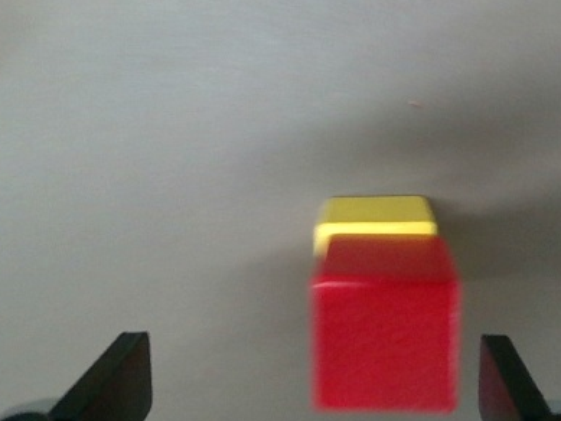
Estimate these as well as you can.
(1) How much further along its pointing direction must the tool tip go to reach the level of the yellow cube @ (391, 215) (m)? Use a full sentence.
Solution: Measured along the approach axis, the fingertips are short of the yellow cube @ (391, 215) by 0.091 m.
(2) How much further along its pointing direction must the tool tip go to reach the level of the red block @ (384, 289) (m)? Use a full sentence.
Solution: Measured along the approach axis, the fingertips are short of the red block @ (384, 289) by 0.018 m.
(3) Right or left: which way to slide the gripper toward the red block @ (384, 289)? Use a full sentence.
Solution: Relative to the end effector, the red block @ (384, 289) falls on the right.
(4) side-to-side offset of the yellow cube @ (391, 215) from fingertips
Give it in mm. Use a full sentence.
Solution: In the left-right direction, the yellow cube @ (391, 215) is displaced from the claw by 28 mm right.
